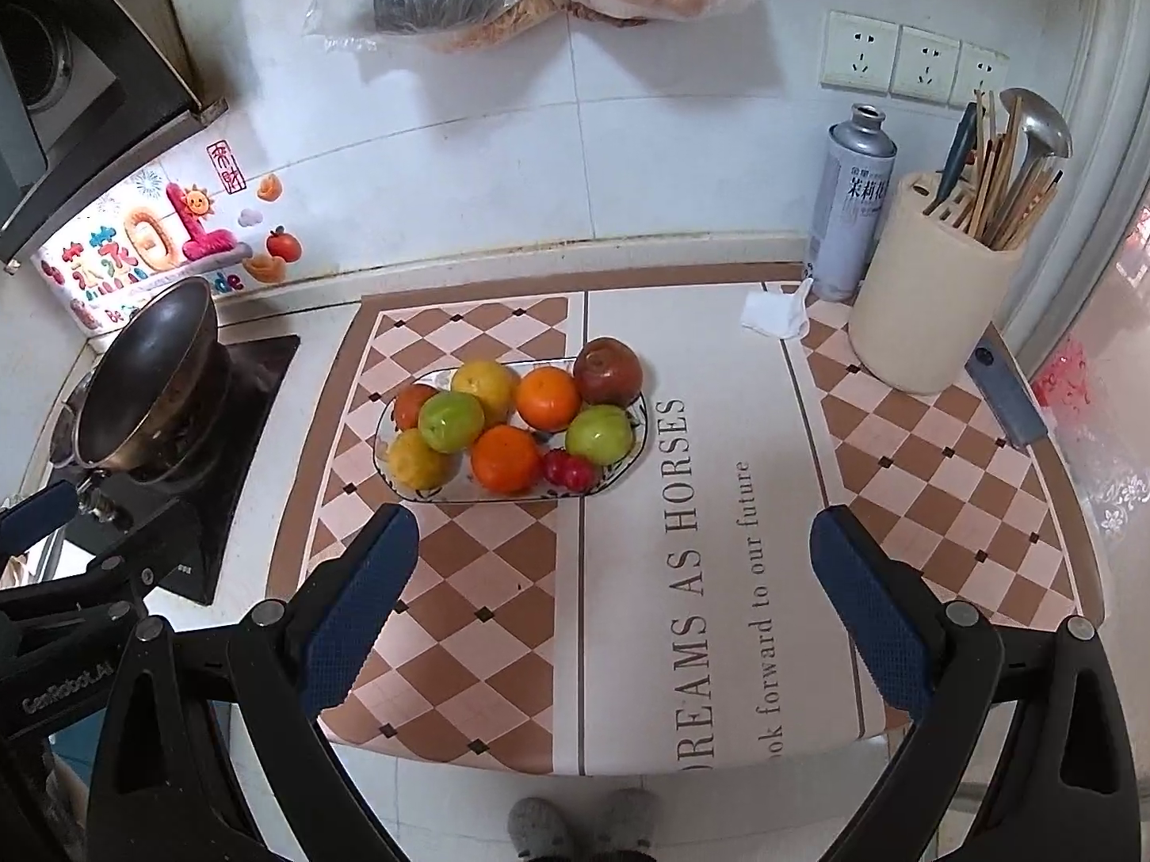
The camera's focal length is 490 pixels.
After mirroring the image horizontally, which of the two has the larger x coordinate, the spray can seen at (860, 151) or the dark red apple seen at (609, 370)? the dark red apple
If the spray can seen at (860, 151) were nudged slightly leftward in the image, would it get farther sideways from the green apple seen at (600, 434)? no
